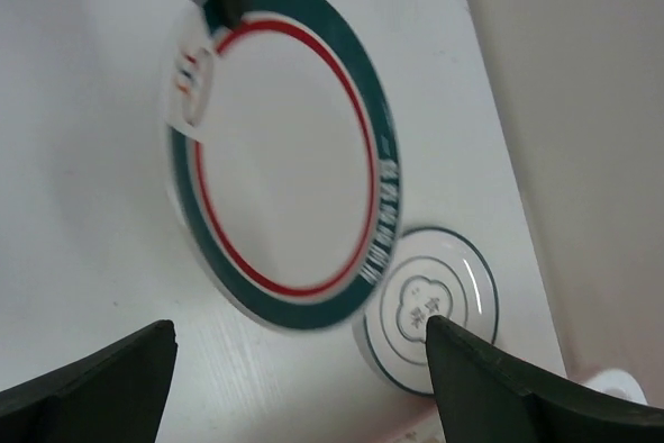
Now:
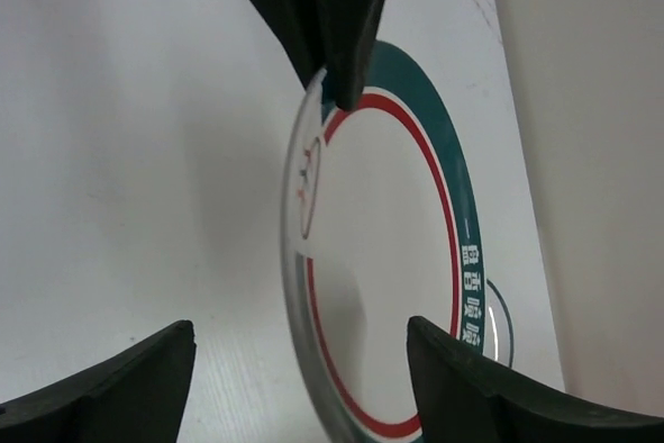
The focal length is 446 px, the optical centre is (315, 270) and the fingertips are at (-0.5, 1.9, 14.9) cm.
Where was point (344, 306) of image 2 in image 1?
[247, 215]
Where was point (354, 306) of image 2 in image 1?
[255, 217]
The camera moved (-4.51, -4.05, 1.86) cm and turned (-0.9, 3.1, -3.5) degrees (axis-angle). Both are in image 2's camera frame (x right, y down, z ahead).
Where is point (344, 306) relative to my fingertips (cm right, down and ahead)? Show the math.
Match in image 1: (247, 215)
Lens distortion: small
With the camera's turn undone = (247, 215) rotated by (0.9, -3.1, 3.5) degrees = (226, 202)
Parallax in x = 226 - 344 = -118 px
Pixels from centre = 226 - 315 = -89 px
Depth = (focal length × move right - pixels from centre × move ahead) / parallax = (446 × (-4.51) - (-89) × 1.86) / (-118) = (-2011.46 - (-165.54)) / (-118) = -1845.92 / (-118) = 15.6 cm
Right of the camera = (x - centre x) × depth / focal length = (344 - 315) × 15.6 / 446 = 1.0 cm
Down from the camera = (y - centre y) × depth / focal length = (306 - 270) × 15.6 / 446 = 1.3 cm
From the fingertips = (right, down, depth) - fingertips = (1.0, 1.3, 15.6) - (-0.5, 1.9, 14.9) = (1.5, -0.6, 0.7) cm
If I closed now, would that point be between the fingertips? maybe
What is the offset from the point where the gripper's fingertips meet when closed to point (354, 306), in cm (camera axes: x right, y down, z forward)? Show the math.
Match in image 1: (255, 217)
Lens distortion: small
With the camera's turn undone = (255, 217) rotated by (0.9, -3.1, 3.5) degrees = (234, 205)
Parallax in x = 234 - 354 = -120 px
Pixels from centre = 234 - 315 = -81 px
Depth = (focal length × move right - pixels from centre × move ahead) / parallax = (446 × (-4.51) - (-81) × 1.86) / (-120) = (-2011.46 - (-150.66)) / (-120) = -1860.8 / (-120) = 15.5 cm
Right of the camera = (x - centre x) × depth / focal length = (354 - 315) × 15.5 / 446 = 1.4 cm
Down from the camera = (y - centre y) × depth / focal length = (306 - 270) × 15.5 / 446 = 1.3 cm
From the fingertips = (right, down, depth) - fingertips = (1.4, 1.3, 15.5) - (-0.5, 1.9, 14.9) = (1.9, -0.6, 0.6) cm
If I closed now, would that point be between the fingertips? maybe
